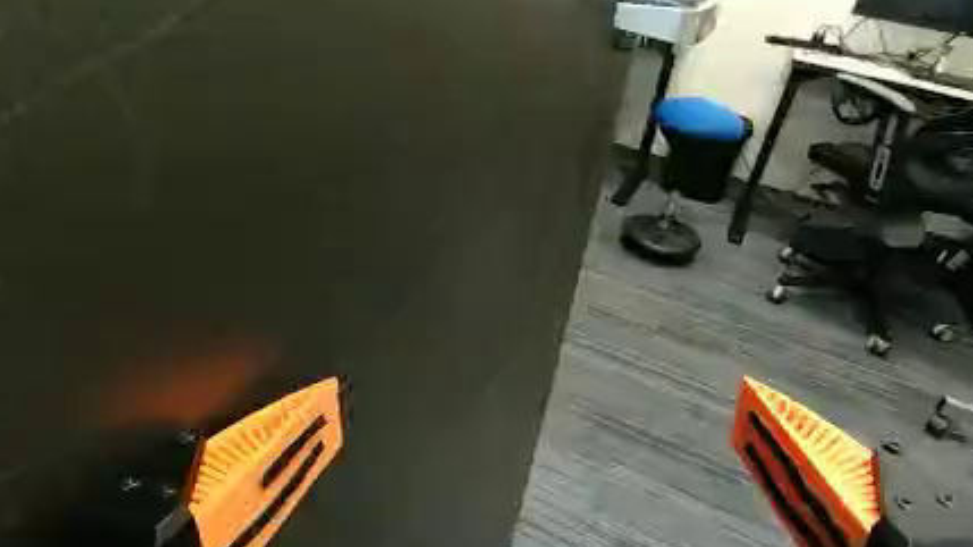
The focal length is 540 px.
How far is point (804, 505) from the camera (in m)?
0.139
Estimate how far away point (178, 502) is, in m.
0.119
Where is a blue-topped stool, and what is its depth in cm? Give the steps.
Location: (704, 132)
Edge pixels: (644, 258), (711, 101)
Size in the image = √((711 − 644)² + (258 − 101)²) = 171 px
Physical size ≈ 61.5 cm
Depth = focal length × physical size / size in the image = 540 × 61.5 / 171 = 194.2 cm
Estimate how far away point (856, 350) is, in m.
1.836
